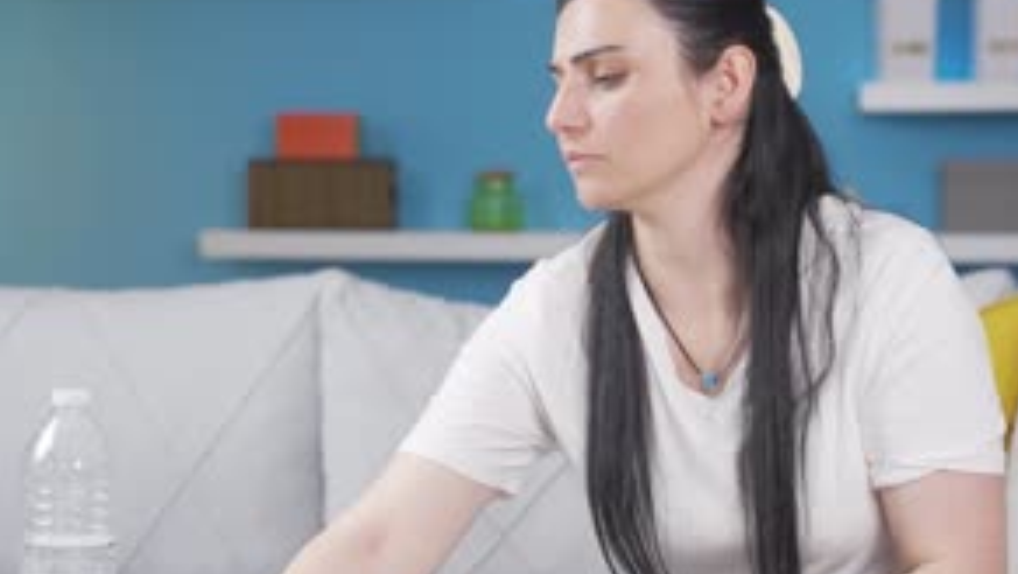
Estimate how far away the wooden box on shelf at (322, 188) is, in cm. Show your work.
Opposite edges: (246, 193), (397, 193)
True size ≈ 31.1 cm
Apparent size = 397 − 246 = 151 px
Focal length ≈ 2050 px
Distance = focal length × true size ÷ apparent size = 2050 × 31.1 ÷ 151 = 422.2 cm
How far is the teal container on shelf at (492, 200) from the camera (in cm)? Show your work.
Opposite edges: (496, 169), (496, 232)
True size ≈ 13.0 cm
Apparent size = 232 − 169 = 63 px
Distance = focal length × true size ÷ apparent size = 2050 × 13.0 ÷ 63 = 423.0 cm
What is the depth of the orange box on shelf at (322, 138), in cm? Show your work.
Opposite edges: (274, 135), (360, 135)
True size ≈ 17.9 cm
Apparent size = 360 − 274 = 86 px
Distance = focal length × true size ÷ apparent size = 2050 × 17.9 ÷ 86 = 426.7 cm
